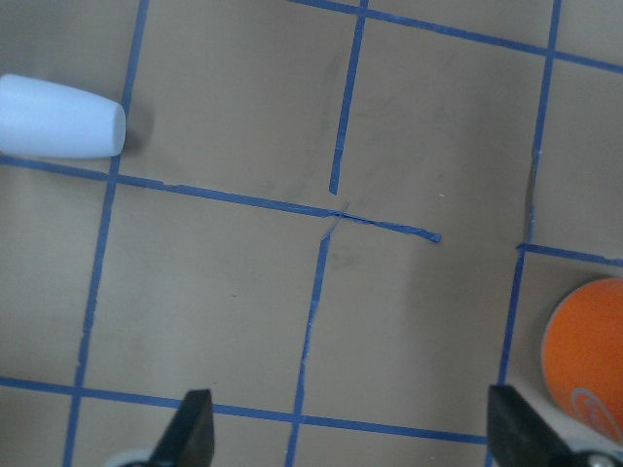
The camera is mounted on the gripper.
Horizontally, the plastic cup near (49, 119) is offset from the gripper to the left.
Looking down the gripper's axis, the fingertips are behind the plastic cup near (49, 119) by 11.1 inches.
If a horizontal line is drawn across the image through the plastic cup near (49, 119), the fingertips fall below it.
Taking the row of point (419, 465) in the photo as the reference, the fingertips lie above it.
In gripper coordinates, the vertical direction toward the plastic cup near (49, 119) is up.
